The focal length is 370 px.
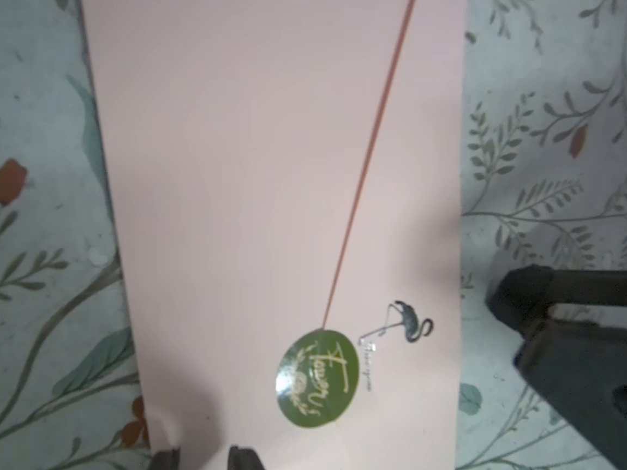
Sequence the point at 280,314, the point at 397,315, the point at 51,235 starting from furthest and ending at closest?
1. the point at 397,315
2. the point at 280,314
3. the point at 51,235

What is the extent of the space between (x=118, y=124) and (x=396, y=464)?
130 millimetres

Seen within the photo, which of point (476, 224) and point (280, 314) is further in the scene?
point (476, 224)

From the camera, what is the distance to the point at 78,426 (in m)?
0.075

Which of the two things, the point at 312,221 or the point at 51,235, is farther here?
the point at 312,221

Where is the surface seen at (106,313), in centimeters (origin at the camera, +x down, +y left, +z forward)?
(1.7, 4.9, 7.7)

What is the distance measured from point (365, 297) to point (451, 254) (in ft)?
0.113

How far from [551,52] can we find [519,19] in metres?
0.018

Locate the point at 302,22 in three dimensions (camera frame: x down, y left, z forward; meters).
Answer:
(-0.049, 0.004, 0.097)

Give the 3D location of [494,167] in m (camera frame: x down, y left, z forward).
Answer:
(-0.020, -0.055, 0.140)

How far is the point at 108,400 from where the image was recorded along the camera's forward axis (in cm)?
7.8

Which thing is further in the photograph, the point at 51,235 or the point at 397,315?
the point at 397,315

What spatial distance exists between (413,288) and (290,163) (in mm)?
56

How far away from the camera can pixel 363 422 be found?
0.119 metres

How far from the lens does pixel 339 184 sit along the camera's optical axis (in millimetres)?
107

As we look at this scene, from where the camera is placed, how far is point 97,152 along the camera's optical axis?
0.074m

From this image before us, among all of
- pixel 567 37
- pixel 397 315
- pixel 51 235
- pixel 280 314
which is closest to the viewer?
pixel 51 235

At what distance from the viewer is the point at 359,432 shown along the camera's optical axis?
0.390ft

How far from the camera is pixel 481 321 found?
0.472 feet

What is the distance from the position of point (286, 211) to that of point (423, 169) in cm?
4.7

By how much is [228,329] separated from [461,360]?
8.7 centimetres

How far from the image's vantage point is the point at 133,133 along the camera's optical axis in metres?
0.078

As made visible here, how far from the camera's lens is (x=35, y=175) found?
6.8 cm
